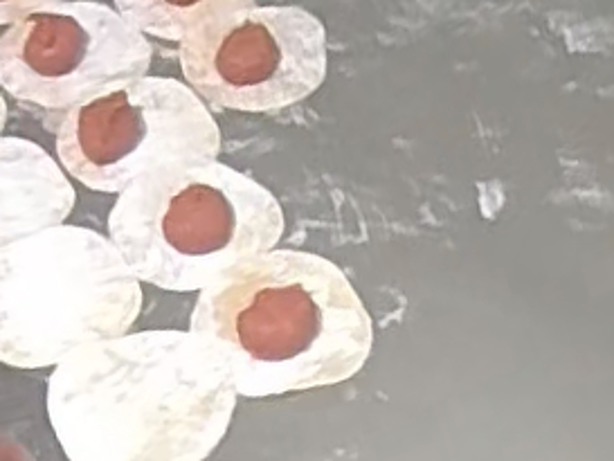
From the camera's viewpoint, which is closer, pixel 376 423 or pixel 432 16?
pixel 376 423

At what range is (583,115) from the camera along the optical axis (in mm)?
699

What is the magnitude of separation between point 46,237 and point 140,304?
67 millimetres

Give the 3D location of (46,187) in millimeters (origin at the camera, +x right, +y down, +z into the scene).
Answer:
(-136, -22, 678)

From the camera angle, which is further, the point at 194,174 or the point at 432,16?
the point at 432,16

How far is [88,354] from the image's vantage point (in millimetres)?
606

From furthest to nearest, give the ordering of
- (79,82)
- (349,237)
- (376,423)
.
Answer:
(79,82), (349,237), (376,423)

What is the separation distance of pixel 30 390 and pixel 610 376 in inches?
10.75

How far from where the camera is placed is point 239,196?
66.5 centimetres

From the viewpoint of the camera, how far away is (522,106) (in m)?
0.70

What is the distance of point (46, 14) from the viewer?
0.75 m

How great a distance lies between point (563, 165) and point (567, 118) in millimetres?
37

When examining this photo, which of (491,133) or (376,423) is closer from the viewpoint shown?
(376,423)

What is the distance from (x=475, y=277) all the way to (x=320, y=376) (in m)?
0.10

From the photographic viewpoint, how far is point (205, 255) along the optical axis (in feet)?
2.10

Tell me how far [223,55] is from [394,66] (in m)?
0.10

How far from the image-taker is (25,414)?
1.928ft

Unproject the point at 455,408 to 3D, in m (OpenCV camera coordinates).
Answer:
(0.069, 0.083, 0.589)

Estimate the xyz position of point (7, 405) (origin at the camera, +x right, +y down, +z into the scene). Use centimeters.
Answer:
(-13.7, 8.0, 58.9)

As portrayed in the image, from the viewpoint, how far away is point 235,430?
0.58 metres

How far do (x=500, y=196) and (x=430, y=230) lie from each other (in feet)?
0.14

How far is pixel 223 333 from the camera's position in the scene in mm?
608

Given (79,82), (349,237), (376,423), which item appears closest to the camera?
(376,423)
